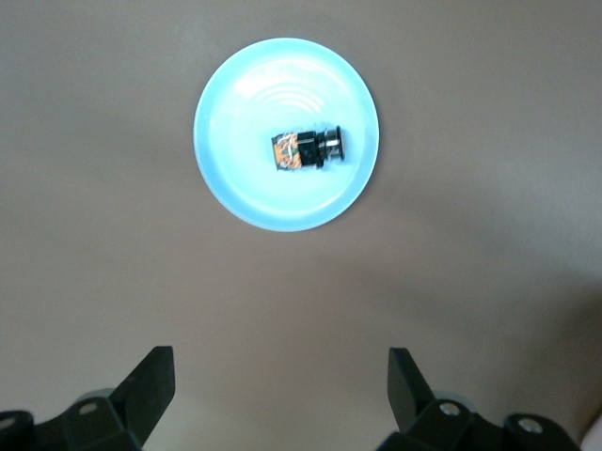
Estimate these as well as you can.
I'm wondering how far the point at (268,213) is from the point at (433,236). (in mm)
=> 174 mm
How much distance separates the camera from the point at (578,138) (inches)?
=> 13 in
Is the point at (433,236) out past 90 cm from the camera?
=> No
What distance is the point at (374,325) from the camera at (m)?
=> 0.41 m
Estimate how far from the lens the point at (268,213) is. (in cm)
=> 39 cm
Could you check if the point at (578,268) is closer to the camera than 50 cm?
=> Yes
